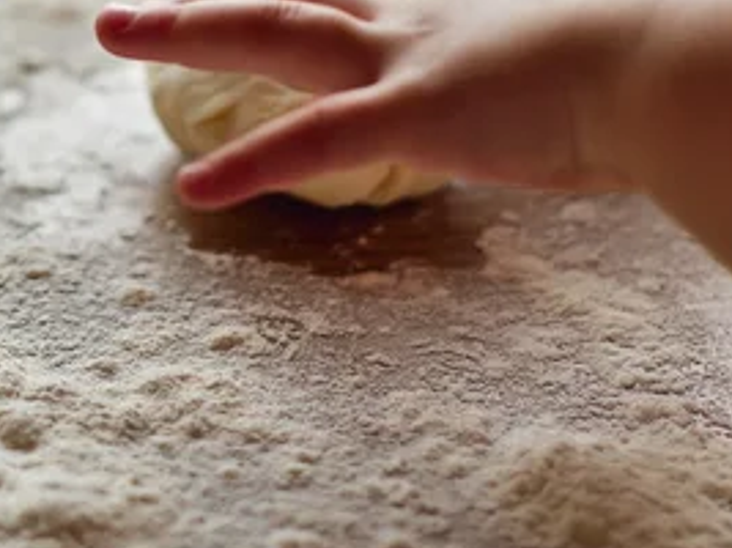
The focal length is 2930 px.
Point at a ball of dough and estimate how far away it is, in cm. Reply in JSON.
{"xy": [256, 105], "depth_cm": 61.6}
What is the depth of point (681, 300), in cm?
59.3
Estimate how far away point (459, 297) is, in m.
0.59
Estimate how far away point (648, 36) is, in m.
0.53
